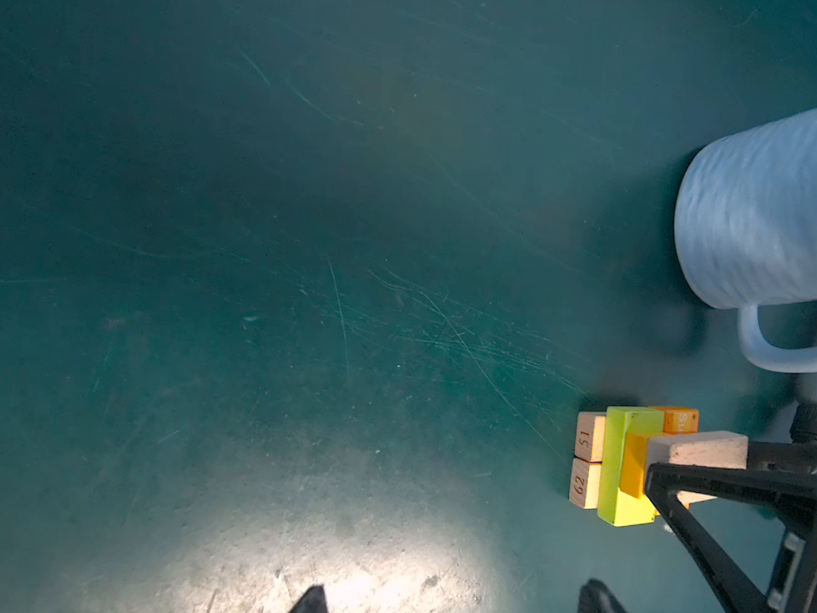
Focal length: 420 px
### How far does the white mug at (799, 206) sit to either side of the jaws?
16.9 centimeters right

### From the fingertips, how far forward (along the gripper axis) is the white mug at (799, 206)?
15.0 centimeters

